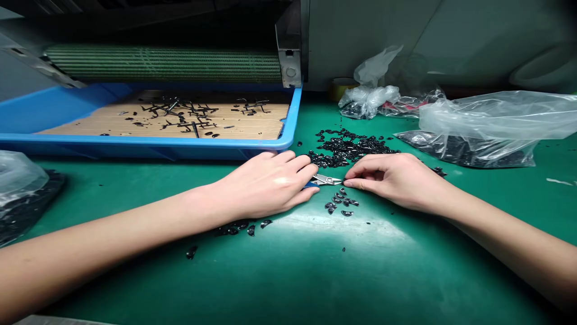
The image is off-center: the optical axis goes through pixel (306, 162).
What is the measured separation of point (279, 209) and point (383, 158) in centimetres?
15.4

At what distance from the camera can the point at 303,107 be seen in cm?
42.6

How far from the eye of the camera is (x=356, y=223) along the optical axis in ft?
0.630

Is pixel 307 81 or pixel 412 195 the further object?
pixel 307 81

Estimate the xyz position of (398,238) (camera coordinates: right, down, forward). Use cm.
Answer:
(11.4, 12.6, 18.0)

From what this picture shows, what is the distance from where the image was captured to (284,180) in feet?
0.543

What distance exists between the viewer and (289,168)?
7.05 inches

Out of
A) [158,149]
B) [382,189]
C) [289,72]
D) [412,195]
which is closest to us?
[412,195]

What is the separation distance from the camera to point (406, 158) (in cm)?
16.8

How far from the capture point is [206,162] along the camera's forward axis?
26.4cm

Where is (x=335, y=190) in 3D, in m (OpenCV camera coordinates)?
(0.044, 0.059, 0.224)

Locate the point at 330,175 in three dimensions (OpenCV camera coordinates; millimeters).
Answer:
(39, 30, 247)

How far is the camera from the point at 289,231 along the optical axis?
0.183 metres

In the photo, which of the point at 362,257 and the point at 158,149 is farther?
the point at 158,149

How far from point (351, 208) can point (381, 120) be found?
31.5cm

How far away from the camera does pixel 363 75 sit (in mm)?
389

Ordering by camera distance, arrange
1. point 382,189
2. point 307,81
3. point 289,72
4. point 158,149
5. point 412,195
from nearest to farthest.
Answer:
point 412,195
point 382,189
point 158,149
point 289,72
point 307,81

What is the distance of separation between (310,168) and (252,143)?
0.090m

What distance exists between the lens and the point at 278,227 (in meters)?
0.187

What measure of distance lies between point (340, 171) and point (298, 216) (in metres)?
0.116

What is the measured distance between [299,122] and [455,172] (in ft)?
1.131

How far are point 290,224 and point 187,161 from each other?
237 millimetres
